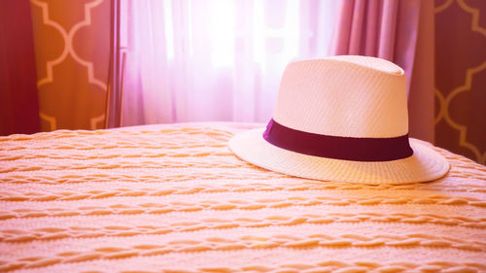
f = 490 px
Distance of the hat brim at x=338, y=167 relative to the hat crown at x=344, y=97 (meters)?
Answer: Somewhere around 0.088 m.
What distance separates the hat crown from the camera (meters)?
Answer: 0.609 m.
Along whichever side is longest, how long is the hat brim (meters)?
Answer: 0.276 m, roughly.
